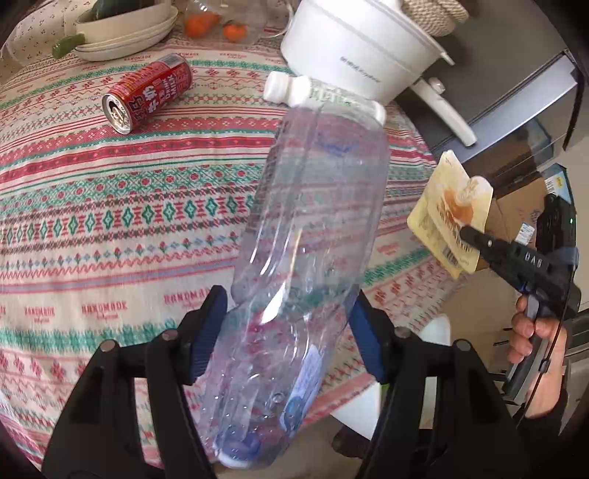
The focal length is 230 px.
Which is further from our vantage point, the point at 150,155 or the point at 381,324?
the point at 150,155

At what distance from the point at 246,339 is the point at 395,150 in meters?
0.353

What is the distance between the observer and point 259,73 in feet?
0.848

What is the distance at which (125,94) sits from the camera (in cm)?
12.3

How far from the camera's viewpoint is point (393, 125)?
34.9 cm

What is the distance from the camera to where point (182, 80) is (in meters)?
0.161

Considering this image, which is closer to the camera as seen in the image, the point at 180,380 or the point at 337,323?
the point at 180,380

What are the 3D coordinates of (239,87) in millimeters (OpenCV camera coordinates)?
(-57, -179, 235)

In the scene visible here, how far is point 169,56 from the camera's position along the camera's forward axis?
0.148 m

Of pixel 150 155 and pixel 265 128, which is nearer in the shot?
pixel 150 155

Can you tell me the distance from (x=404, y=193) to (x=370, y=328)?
0.885ft

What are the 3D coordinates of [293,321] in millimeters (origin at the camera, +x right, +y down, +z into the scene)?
(4, 40, 98)

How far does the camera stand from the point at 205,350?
80 mm

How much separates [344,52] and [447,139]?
388 millimetres

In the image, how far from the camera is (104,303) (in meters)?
0.117

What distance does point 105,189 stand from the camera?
14.0cm

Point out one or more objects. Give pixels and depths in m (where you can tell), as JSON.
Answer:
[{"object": "clear empty plastic bottle", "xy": [312, 221]}, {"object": "white electric pot", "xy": [352, 48], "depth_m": 0.221}, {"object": "white bottle", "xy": [295, 89], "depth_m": 0.235}, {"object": "red drink can", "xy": [147, 91], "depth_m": 0.138}, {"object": "cardboard box", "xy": [514, 209]}, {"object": "patterned tablecloth", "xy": [110, 206], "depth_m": 0.139}]

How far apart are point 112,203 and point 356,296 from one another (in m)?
0.184
